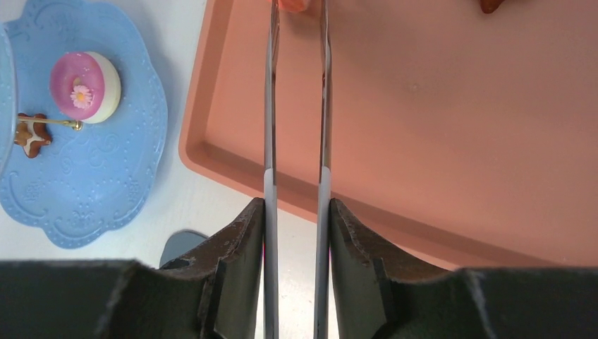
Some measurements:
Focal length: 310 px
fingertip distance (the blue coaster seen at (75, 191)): 31.2 cm
